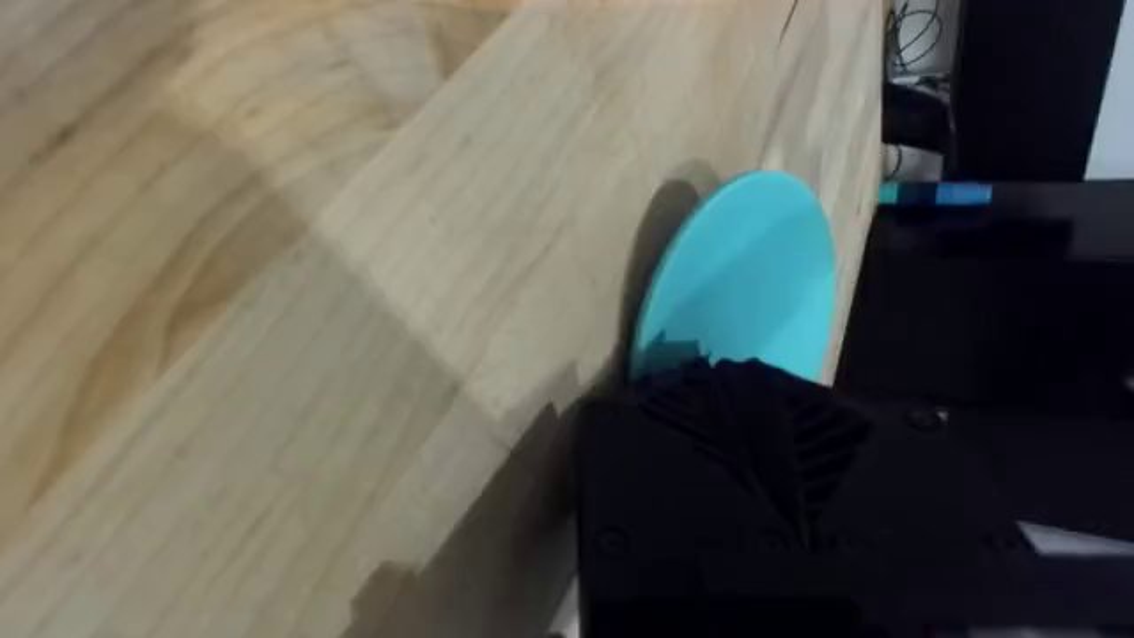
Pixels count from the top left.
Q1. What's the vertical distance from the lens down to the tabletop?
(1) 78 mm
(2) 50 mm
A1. 1

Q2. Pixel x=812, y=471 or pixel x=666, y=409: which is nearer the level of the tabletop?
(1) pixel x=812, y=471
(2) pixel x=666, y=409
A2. 2

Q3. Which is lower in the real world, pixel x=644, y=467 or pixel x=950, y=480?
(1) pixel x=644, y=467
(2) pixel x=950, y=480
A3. 1

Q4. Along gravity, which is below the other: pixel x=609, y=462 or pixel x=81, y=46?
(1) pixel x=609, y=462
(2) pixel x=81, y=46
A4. 2

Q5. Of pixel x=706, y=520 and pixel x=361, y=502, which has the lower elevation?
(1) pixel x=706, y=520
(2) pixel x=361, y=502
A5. 2

